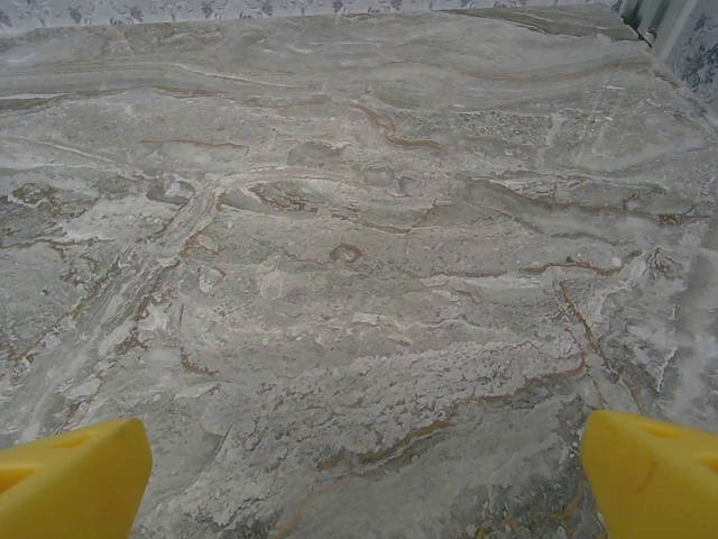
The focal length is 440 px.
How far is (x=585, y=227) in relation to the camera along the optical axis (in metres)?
0.212

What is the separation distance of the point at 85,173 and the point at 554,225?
252 mm

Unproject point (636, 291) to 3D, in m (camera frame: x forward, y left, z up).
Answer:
(0.188, -0.119, -0.010)

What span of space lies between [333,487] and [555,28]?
0.364m

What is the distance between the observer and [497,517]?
5.39 inches

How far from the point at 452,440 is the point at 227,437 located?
79mm

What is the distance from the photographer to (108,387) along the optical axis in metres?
0.166

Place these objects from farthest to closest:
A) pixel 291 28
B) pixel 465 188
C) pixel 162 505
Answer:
pixel 291 28 → pixel 465 188 → pixel 162 505

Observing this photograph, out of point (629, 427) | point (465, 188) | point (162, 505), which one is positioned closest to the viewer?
point (629, 427)

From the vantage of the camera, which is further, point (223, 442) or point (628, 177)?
point (628, 177)

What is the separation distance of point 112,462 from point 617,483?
96mm

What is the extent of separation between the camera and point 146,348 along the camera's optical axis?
0.176 meters

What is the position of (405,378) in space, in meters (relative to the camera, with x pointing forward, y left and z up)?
(0.166, -0.017, -0.042)

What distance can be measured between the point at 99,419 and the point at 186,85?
9.03 inches

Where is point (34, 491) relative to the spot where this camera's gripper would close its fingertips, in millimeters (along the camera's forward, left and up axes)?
(-29, 49, 3)

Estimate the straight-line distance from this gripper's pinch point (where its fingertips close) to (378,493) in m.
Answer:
0.061

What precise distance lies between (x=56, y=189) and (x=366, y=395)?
0.669 feet

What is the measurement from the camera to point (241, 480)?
0.476 ft

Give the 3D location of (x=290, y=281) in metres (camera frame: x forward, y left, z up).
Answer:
(0.195, 0.032, -0.005)

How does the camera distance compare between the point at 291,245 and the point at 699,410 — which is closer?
the point at 699,410

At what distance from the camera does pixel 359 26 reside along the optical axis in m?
0.348

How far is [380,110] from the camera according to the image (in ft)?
0.904

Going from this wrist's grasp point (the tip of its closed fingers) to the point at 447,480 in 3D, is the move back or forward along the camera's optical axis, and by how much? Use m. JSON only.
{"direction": "forward", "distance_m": 0.050}

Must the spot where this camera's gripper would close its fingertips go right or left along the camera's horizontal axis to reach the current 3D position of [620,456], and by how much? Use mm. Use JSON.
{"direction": "right", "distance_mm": 48}

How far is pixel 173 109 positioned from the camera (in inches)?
11.08

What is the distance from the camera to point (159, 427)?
0.156 metres

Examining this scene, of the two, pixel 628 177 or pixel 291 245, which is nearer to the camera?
pixel 291 245
